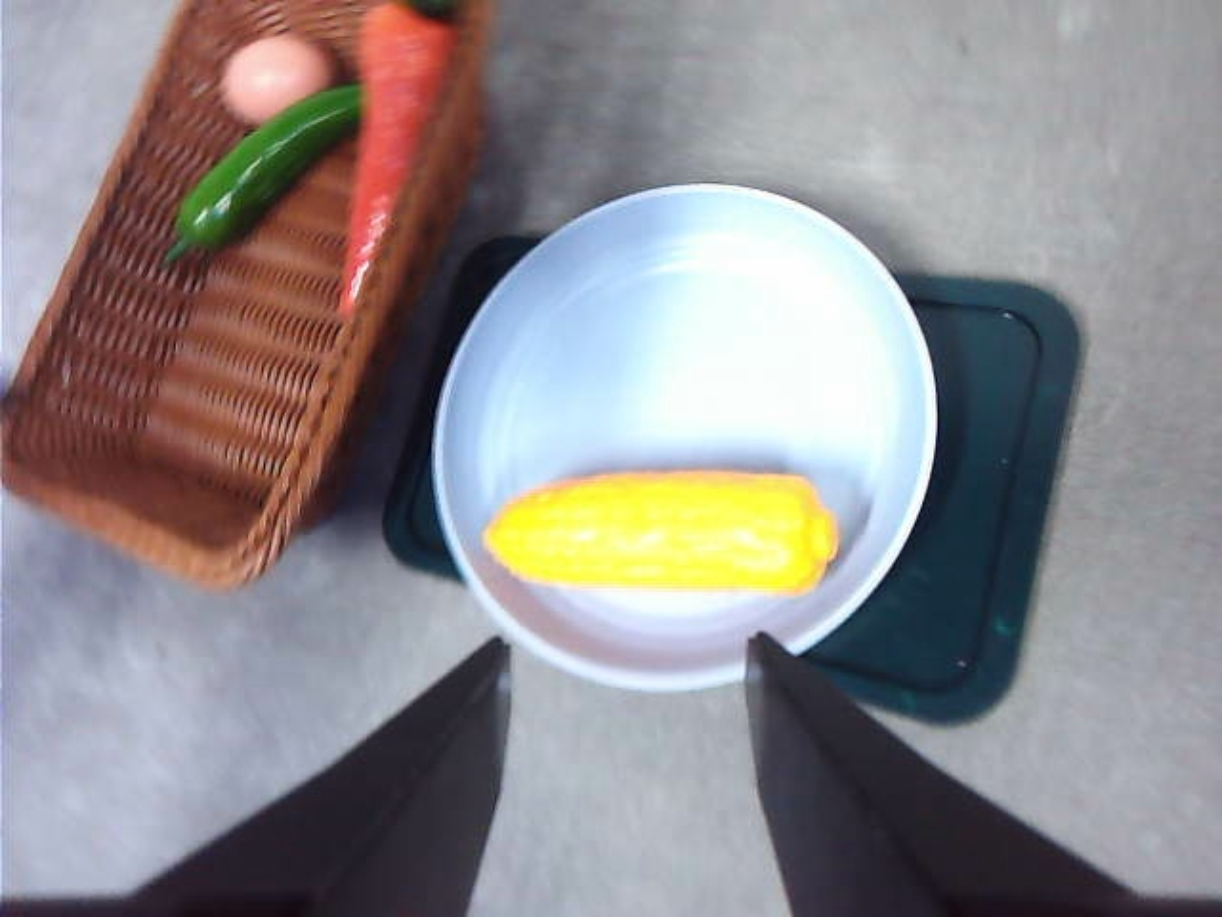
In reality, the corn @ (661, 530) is 43 mm wide.
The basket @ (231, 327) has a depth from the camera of 446 mm.
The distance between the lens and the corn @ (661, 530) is 299 mm.
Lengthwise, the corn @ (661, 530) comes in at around 133 mm.
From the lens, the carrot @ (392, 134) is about 371 mm away.
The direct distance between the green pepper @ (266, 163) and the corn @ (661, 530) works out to 282 mm.
